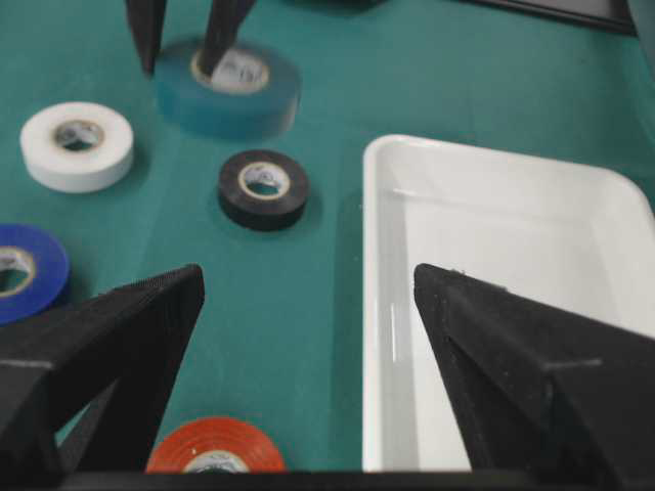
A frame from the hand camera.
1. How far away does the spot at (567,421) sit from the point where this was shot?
About 8.2 centimetres.
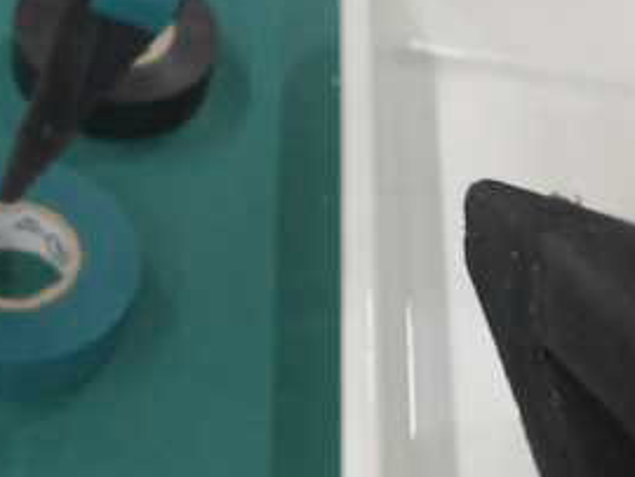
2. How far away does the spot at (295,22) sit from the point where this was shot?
About 51.8 centimetres.
